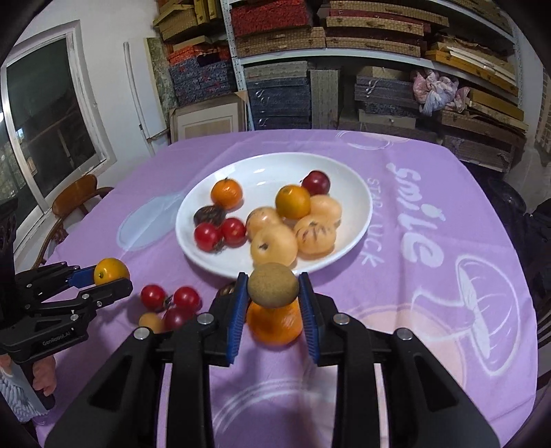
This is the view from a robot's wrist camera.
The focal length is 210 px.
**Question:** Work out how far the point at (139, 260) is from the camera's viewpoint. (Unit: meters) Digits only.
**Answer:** 0.262

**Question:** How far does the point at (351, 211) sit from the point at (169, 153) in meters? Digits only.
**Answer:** 0.611

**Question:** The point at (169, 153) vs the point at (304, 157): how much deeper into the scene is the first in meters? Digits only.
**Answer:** 0.274

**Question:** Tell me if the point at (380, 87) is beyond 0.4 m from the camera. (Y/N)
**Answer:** Y.

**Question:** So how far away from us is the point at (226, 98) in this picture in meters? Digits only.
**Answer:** 1.142

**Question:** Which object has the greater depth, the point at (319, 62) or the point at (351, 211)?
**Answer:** point at (319, 62)

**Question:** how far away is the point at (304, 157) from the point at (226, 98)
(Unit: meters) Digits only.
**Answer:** 1.116

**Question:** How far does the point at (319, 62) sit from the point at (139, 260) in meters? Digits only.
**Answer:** 1.340

